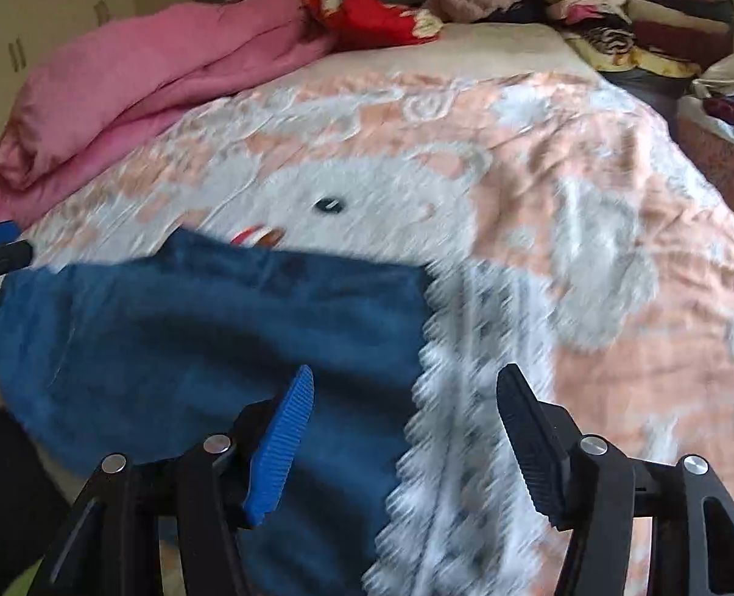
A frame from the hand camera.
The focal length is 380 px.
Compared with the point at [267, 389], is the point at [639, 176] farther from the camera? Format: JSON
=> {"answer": true}
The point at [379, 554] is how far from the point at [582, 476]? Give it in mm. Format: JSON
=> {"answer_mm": 111}
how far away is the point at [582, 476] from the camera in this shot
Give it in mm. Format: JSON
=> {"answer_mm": 63}
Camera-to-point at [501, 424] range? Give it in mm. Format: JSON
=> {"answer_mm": 159}
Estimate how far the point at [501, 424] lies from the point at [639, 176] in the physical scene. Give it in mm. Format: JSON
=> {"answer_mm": 289}
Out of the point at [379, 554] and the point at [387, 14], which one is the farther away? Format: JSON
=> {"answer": "point at [387, 14]"}
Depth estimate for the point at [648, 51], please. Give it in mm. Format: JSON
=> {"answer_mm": 914}
